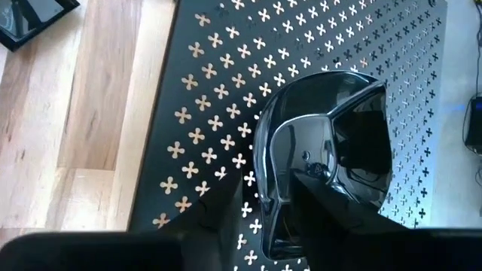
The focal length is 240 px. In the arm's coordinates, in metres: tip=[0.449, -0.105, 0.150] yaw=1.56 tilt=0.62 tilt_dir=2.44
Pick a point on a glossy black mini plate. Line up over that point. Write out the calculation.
Glossy black mini plate: at (324, 143)
Where the gripper would land: (265, 176)
Offset right in the picture ~ 0.032 m
Offset up in the picture ~ 0.015 m
Picture right, in the arm's axes = (cos(yaw), sin(yaw)) = (cos(1.56), sin(1.56)) = (0.011, 1.000)
Picture up, in the arm's axes = (-sin(yaw), cos(yaw)) = (-1.000, 0.011)
Move = offset right * picture right + offset up * picture up = 0.032 * (0.011, 1.000) + 0.015 * (-1.000, 0.011) = (-0.015, 0.032) m
Target = tip + move = (0.449, -0.105) + (-0.015, 0.032) = (0.434, -0.073) m
Distance to move = sqrt((-0.015)**2 + 0.032**2) = 0.035 m
Lined up to begin with (within 0.02 m)? 0.035 >= 0.02, so no
